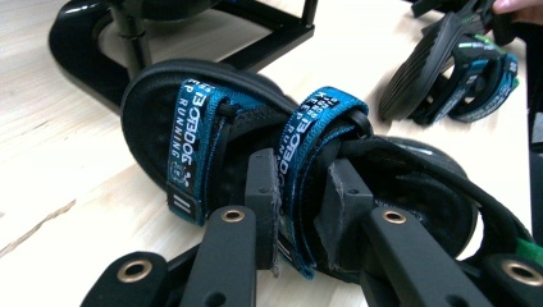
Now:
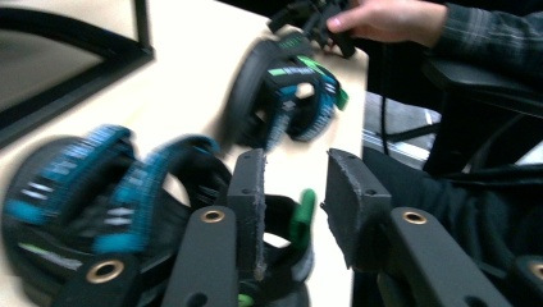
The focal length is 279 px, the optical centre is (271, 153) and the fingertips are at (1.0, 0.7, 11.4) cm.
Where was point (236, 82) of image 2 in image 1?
[427, 50]
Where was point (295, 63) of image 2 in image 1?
[476, 39]
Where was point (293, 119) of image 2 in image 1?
[463, 97]
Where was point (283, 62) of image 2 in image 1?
[467, 37]
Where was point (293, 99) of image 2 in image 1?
[479, 74]
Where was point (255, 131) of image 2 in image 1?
[424, 104]
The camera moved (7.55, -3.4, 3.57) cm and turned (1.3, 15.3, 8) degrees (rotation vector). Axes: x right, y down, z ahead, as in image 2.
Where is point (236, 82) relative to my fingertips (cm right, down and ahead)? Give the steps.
Match in image 1: (427, 50)
Lens distortion: small
Corrected for the turn = (427, 50) rotated by (-1.3, -15.3, -8) degrees = (326, 53)
Parallax in x = 326 - 236 = 90 px
Pixels from centre = 326 - 271 = 55 px
Depth = (focal length · move right - pixels from centre · move ahead) / parallax = (279 · 7.55 - 55 · 3.57) / 90 = (2106.45 - 196.35) / 90 = 1910.1 / 90 = 21.2 cm
Right of the camera = (x - centre x) · depth / focal length = (236 - 271) · 21.2 / 279 = -2.7 cm
Down from the camera = (y - centre y) · depth / focal length = (82 - 153) · 21.2 / 279 = -5.4 cm
From the fingertips = (right, down, depth) - fingertips = (-2.7, -5.4, 21.2) - (1.0, 0.7, 11.4) = (-3.7, -6.1, 9.8) cm
Between the fingers? no
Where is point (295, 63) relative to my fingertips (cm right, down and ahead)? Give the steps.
Match in image 1: (476, 39)
Lens distortion: small
Corrected for the turn = (476, 39) rotated by (-1.3, -15.3, -8) degrees = (363, 42)
Parallax in x = 363 - 295 = 68 px
Pixels from centre = 363 - 271 = 92 px
Depth = (focal length · move right - pixels from centre · move ahead) / parallax = (279 · 7.55 - 92 · 3.57) / 68 = (2106.45 - 328.44) / 68 = 1778.01 / 68 = 26.1 cm
Right of the camera = (x - centre x) · depth / focal length = (295 - 271) · 26.1 / 279 = 2.2 cm
Down from the camera = (y - centre y) · depth / focal length = (63 - 153) · 26.1 / 279 = -8.4 cm
From the fingertips = (right, down, depth) - fingertips = (2.2, -8.4, 26.1) - (1.0, 0.7, 11.4) = (1.2, -9.1, 14.7) cm
Between the fingers? no
